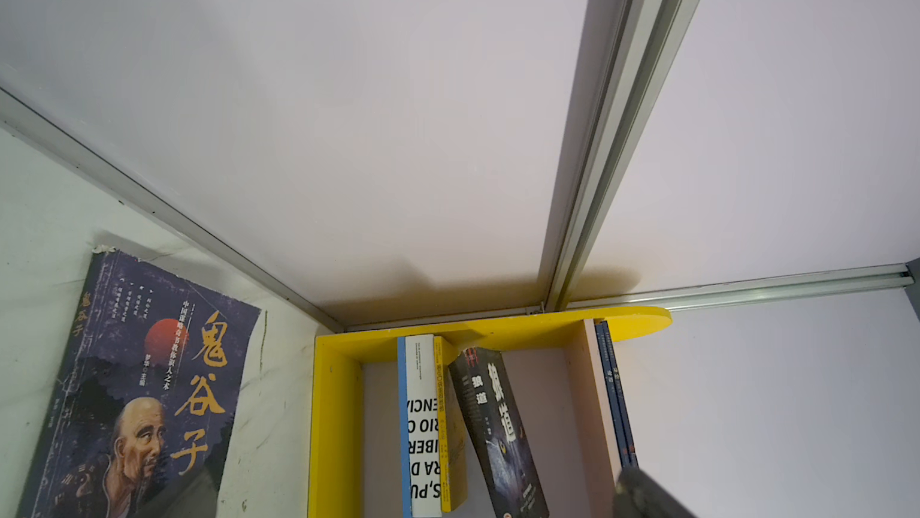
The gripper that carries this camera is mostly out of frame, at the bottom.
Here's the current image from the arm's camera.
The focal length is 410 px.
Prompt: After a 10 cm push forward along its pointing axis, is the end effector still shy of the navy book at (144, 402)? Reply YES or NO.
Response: YES.

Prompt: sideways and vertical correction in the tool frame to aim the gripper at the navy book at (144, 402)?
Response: To center the navy book at (144, 402) on the tool axis, the gripper moves 0.204 m to the left and 0.140 m down.

